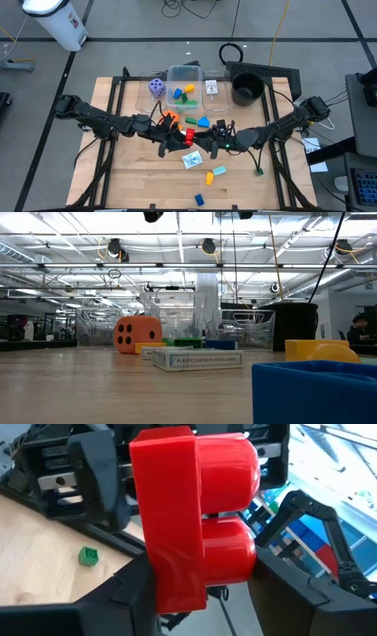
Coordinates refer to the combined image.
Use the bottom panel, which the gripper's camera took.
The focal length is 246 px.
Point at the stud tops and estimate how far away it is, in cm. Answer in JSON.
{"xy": [244, 561], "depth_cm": 8.8}
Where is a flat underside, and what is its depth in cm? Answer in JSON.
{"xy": [159, 576], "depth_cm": 8.6}
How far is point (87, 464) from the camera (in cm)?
13.7
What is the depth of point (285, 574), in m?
0.07
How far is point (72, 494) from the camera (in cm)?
18.7
